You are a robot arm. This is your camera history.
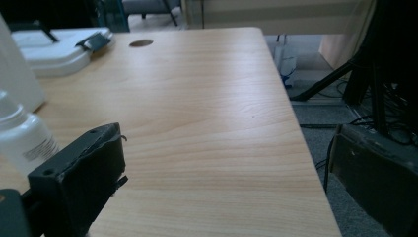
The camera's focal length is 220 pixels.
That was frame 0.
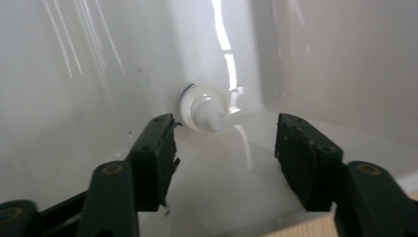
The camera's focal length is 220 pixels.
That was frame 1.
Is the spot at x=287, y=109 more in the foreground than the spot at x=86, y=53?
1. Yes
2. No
2
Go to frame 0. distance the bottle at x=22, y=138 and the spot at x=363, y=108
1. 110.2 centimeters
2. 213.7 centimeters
1
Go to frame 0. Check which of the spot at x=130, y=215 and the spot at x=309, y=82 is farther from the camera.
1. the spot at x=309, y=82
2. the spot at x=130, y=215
1
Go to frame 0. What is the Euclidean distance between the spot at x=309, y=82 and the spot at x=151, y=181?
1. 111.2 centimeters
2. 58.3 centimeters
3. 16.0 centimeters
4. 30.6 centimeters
1
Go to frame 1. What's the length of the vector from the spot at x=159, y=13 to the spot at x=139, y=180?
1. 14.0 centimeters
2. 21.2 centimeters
1
